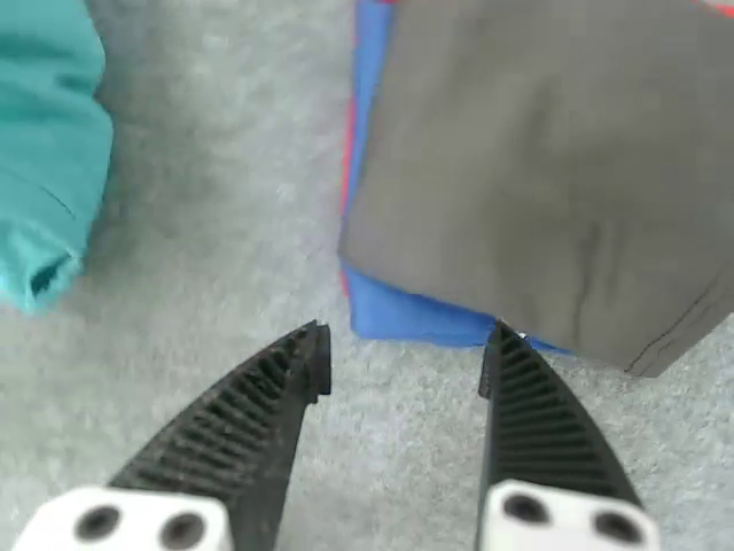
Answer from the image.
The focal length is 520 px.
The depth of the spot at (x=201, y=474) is 3.4 inches.
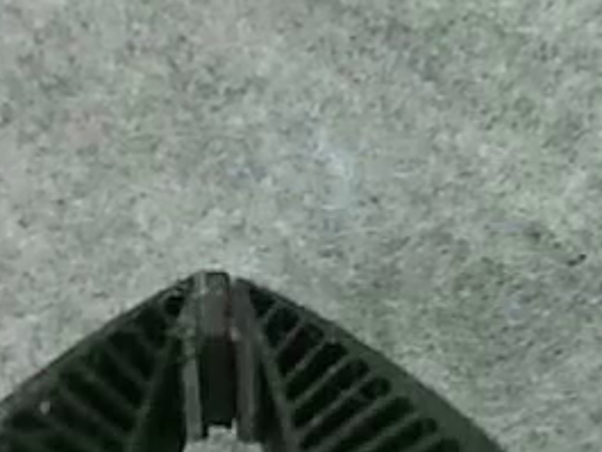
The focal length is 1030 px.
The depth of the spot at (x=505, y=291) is 5.8 inches.
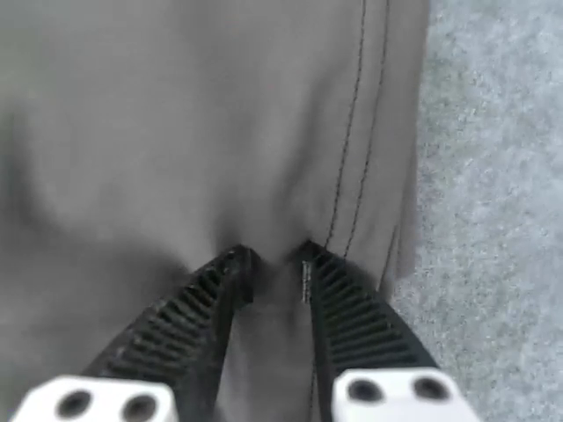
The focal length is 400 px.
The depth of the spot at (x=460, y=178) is 6.2 inches.
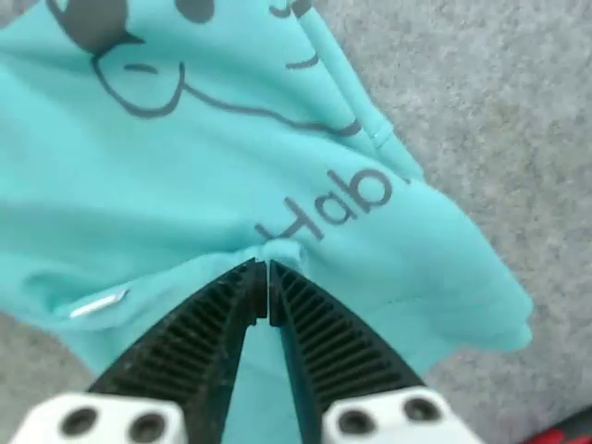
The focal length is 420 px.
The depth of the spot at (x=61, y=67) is 4.8 inches.
